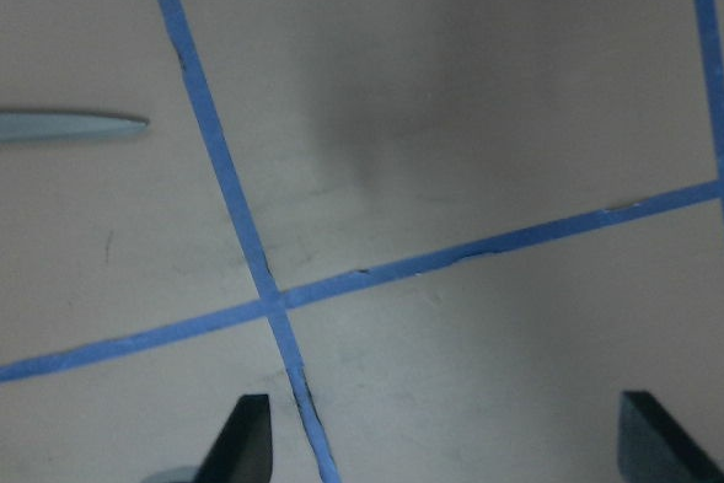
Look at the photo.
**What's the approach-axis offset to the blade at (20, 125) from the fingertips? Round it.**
~12 cm

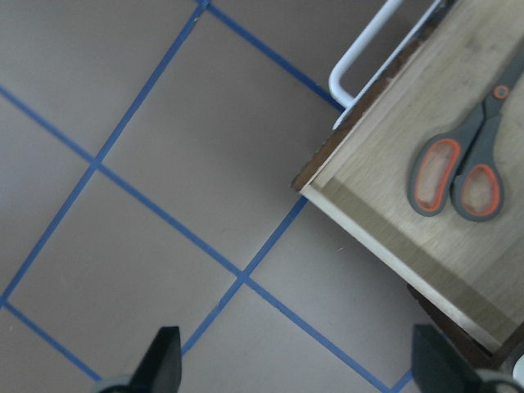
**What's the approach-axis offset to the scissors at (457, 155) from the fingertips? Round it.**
~17 cm

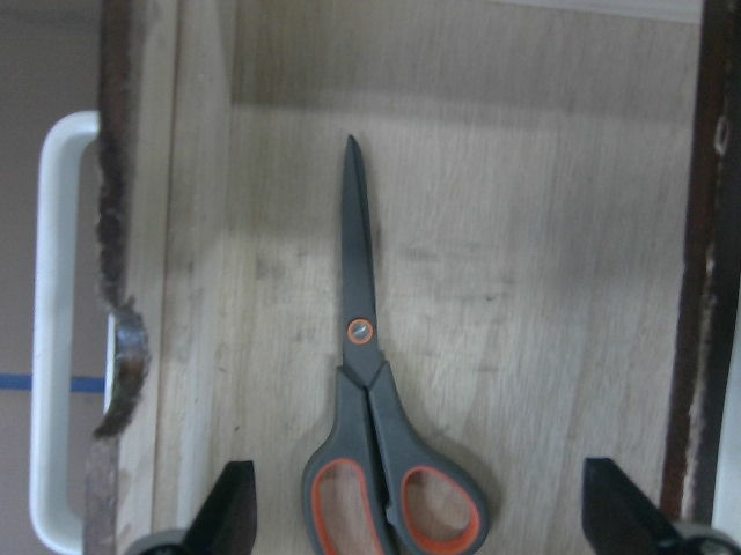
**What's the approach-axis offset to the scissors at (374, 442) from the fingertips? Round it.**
~7 cm

